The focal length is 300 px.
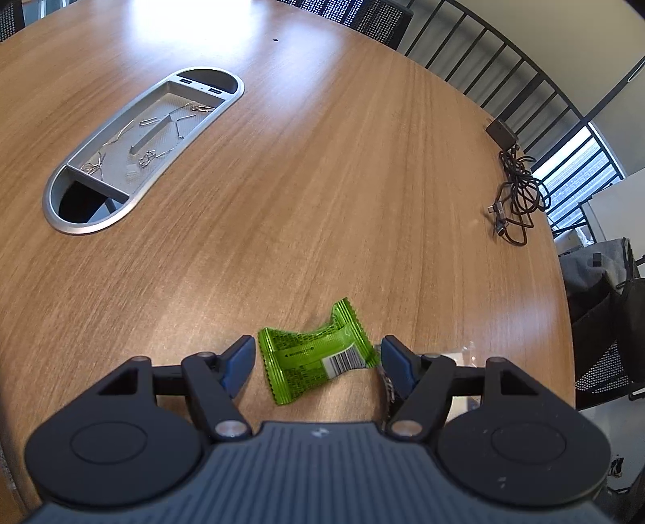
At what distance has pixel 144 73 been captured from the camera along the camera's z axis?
0.792ft

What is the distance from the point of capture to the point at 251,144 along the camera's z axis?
9.61 inches

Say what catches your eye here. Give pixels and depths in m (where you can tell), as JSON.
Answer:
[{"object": "silver oval cable tray", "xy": [141, 149]}, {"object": "wooden table", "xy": [323, 181], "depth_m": 0.254}, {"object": "coiled cable", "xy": [518, 190]}, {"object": "green snack packet", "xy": [315, 355], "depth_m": 0.157}, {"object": "cake wrapper", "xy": [460, 355]}]

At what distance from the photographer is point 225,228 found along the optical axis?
0.199m

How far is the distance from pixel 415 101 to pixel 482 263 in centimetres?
30.6

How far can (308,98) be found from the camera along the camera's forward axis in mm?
311

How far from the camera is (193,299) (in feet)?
0.557

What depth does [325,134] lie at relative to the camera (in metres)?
0.288

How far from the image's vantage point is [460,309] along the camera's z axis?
0.251 m

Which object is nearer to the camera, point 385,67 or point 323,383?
point 323,383

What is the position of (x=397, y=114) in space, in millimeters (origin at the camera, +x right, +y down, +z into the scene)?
(111, -221, 374)

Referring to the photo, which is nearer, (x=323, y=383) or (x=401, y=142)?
(x=323, y=383)

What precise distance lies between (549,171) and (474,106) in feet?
4.141

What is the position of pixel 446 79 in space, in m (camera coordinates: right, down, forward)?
(0.627, -0.944, 1.169)

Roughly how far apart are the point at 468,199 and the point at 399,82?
27.0 centimetres

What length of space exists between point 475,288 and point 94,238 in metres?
0.326

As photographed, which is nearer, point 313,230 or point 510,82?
point 313,230

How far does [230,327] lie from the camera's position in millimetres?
171
